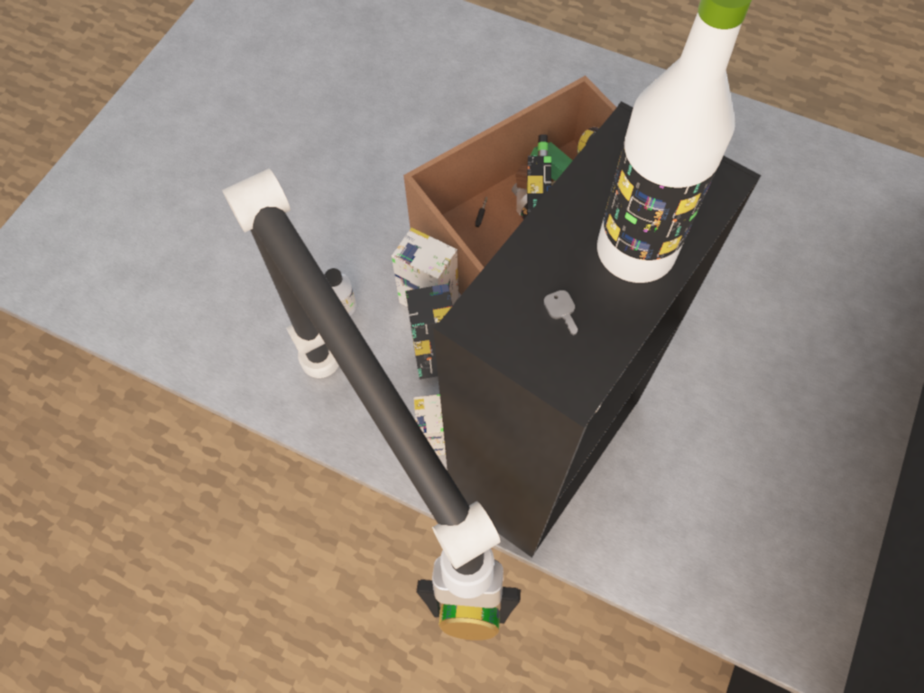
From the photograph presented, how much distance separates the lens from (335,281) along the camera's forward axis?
1.362 m

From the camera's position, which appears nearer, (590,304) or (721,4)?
(721,4)

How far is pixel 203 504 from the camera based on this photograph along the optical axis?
1.938 metres

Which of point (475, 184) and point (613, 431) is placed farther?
point (475, 184)

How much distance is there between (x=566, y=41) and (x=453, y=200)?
1.641 ft

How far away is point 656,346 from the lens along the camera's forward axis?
1072 millimetres

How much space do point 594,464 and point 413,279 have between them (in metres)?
0.436

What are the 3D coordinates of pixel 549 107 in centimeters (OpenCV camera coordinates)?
(16.3, -44.2, 147.1)

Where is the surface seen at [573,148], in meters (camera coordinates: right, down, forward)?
(0.226, -0.402, 1.611)

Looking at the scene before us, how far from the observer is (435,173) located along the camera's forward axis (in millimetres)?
1420

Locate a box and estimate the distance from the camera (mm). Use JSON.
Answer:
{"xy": [424, 264], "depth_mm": 1310}

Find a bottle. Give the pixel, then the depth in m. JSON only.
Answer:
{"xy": [672, 150], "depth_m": 0.579}

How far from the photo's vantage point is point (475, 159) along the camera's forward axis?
1.461m

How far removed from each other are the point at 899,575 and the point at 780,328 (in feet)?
1.522

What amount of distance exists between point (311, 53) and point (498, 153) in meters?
0.537

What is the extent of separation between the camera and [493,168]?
1.522m

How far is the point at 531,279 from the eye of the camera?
29.61 inches

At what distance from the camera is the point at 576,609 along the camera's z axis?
1.828 metres

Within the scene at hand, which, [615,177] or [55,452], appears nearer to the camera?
[615,177]
